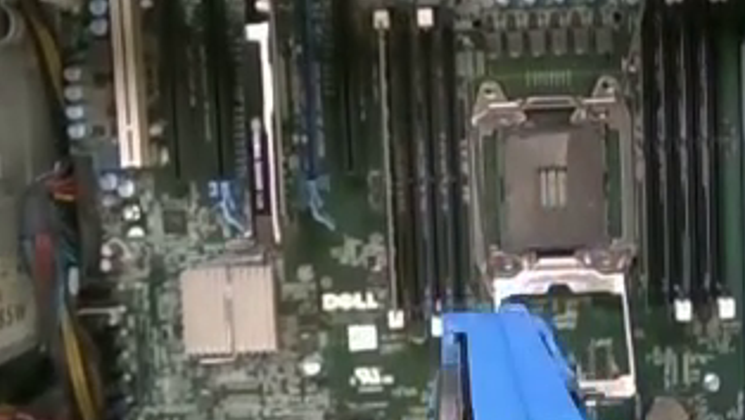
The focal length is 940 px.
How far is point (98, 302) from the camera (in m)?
0.456
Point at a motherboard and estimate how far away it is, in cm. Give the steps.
Pixel: (404, 100)
Opposite edges: (90, 195), (738, 147)
Span in the image = √((738 − 90)² + (195 − 147)²) = 650 px
Physical span ≈ 31.2 cm
Distance from the camera = focal length × physical span / span in the image = 940 × 31.2 / 650 = 45.1 cm
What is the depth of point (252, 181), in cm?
38.2
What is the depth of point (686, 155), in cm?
45.0
